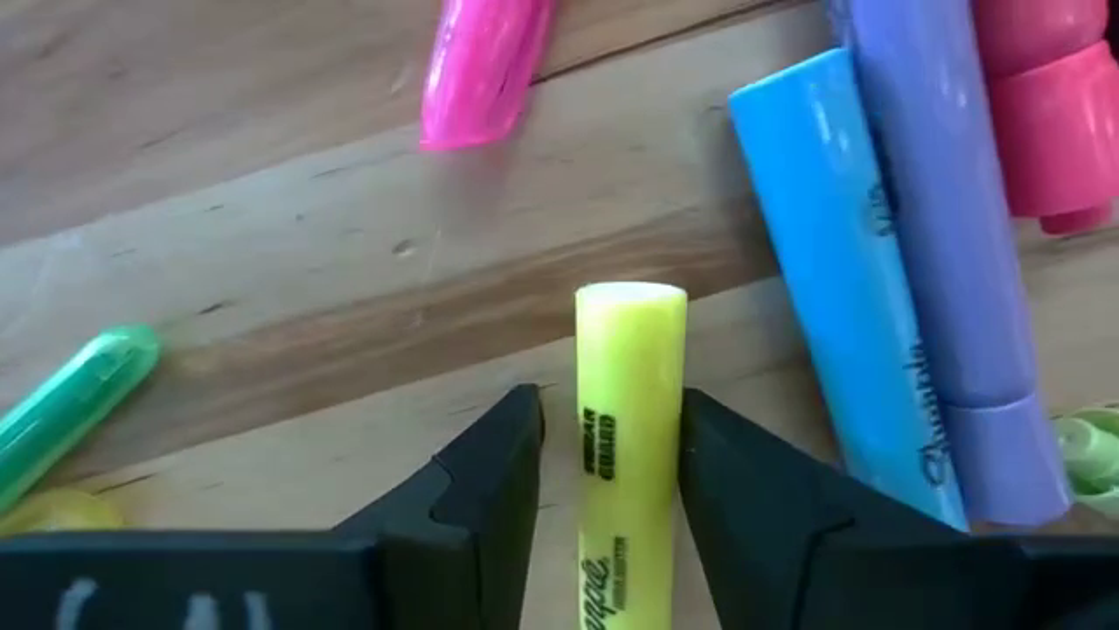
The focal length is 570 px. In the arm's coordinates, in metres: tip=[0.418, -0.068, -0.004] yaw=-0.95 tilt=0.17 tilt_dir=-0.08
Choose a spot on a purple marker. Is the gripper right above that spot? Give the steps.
Purple marker: at (911, 35)
Where the gripper would land: (616, 420)
Gap right in the image ≈ 0.031 m
Gap up in the image ≈ 0.062 m
Image right, in the arm's axes = (cos(yaw), sin(yaw)) = (cos(-0.95), sin(-0.95)) = (0.582, -0.813)
Image up, in the arm's axes = (-sin(yaw), cos(yaw)) = (0.813, 0.582)
Move = gap right * image right + gap up * image up = 0.031 * (0.582, -0.813) + 0.062 * (0.813, 0.582) = (0.068, 0.011) m
Target = tip + move = (0.418, -0.068) + (0.068, 0.011) = (0.486, -0.057) m
Length of the move = sqrt(0.068^2 + 0.011^2) = 0.069 m
Lined up (within 0.02 m)? 0.069 >= 0.02, so no
